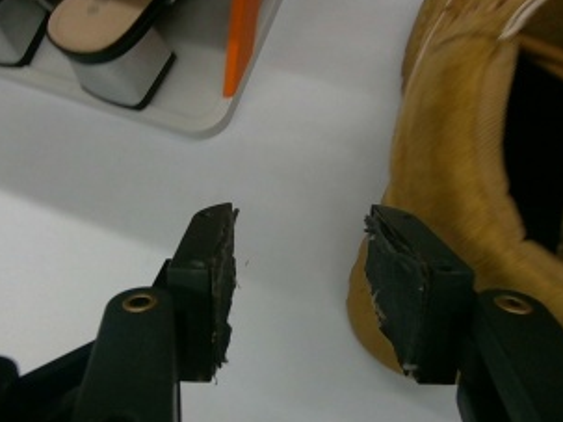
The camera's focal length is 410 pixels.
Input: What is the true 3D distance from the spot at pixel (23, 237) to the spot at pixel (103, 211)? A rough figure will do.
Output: 54 millimeters
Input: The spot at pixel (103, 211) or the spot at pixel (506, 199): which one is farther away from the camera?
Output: the spot at pixel (103, 211)
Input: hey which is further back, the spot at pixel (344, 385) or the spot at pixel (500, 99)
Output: the spot at pixel (344, 385)
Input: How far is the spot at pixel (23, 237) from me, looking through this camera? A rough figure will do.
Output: 252 millimeters
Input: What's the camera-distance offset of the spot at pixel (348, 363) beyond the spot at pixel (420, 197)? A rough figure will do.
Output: 121 millimeters
